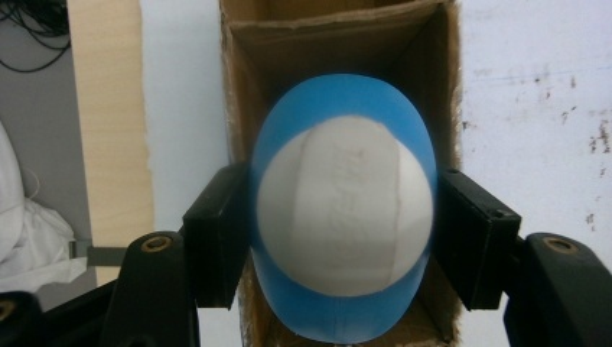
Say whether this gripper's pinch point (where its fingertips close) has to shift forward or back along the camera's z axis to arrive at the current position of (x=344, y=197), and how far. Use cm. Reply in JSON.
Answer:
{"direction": "back", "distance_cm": 4.2}

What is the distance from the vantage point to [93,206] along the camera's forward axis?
0.322m

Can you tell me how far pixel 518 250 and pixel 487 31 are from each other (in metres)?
0.285

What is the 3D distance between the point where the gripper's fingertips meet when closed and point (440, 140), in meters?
0.062

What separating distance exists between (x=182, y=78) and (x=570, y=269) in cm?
31.6

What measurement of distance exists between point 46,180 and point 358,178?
1.205 meters

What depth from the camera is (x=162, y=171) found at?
1.009 feet

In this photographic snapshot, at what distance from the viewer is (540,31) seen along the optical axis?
11.11 inches

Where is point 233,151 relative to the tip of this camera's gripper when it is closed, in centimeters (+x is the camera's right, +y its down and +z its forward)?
(-4.2, -1.6, 2.2)

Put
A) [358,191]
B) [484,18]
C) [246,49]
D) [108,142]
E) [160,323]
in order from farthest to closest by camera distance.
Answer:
[108,142] > [484,18] > [246,49] > [358,191] > [160,323]

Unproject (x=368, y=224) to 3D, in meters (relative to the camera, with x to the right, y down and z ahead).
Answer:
(0.014, 0.012, 0.070)

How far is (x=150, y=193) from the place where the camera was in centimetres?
31.4

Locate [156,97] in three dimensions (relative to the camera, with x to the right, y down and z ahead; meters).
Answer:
(-0.145, -0.074, 0.305)

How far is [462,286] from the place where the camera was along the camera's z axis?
0.263ft

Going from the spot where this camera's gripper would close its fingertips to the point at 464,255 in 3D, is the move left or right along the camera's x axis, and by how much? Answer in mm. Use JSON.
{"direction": "right", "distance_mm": 30}

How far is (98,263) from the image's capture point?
32.4 centimetres

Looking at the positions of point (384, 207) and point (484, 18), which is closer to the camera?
point (384, 207)

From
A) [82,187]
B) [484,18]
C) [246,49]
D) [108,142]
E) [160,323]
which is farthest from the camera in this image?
[82,187]

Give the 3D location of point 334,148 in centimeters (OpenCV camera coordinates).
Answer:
(0.7, -0.6, 7.2)

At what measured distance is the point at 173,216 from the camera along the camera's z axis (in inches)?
12.15

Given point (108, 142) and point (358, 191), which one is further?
point (108, 142)

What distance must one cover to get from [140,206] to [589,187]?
0.431m

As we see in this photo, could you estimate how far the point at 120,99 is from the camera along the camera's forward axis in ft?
1.027

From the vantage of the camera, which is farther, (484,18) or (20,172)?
(20,172)

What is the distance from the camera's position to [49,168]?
0.959m

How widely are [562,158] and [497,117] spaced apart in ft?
0.231
